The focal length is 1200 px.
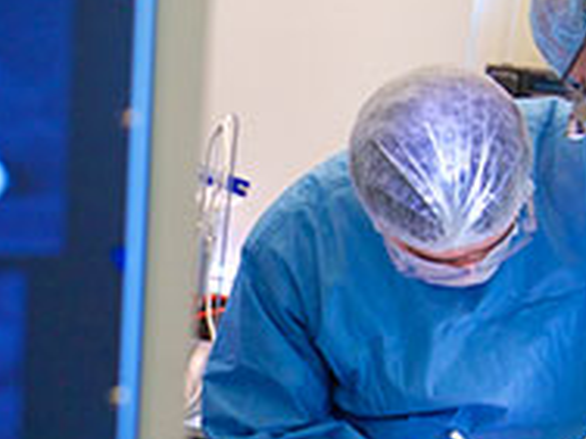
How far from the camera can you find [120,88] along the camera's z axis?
64 centimetres

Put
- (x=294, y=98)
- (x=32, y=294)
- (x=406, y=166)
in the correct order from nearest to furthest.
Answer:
1. (x=32, y=294)
2. (x=406, y=166)
3. (x=294, y=98)

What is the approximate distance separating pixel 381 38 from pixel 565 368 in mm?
1863

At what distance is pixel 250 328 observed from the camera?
1682 mm

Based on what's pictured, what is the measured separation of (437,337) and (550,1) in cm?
46

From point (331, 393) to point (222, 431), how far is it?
0.17 metres

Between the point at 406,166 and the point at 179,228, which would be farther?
the point at 406,166

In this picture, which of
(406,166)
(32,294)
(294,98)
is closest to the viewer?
(32,294)

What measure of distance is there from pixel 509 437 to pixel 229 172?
5.27 ft

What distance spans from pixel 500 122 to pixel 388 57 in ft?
6.20

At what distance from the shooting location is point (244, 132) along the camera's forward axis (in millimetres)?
3283

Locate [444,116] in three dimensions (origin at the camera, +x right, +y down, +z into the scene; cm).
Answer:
(18, -13, 153)

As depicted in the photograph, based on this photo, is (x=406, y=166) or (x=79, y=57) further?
(x=406, y=166)

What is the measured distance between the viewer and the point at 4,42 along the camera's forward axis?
0.62 m

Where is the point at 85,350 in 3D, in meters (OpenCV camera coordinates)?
(-0.11, 0.07, 0.64)

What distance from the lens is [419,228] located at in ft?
5.02

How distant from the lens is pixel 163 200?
64cm

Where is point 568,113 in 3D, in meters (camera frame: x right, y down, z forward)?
(0.39, -0.15, 1.79)

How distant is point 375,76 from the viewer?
3404mm

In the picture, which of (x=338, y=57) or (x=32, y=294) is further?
(x=338, y=57)

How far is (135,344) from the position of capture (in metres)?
0.65

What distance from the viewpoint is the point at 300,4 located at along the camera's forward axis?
3290 mm

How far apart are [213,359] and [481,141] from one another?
50cm
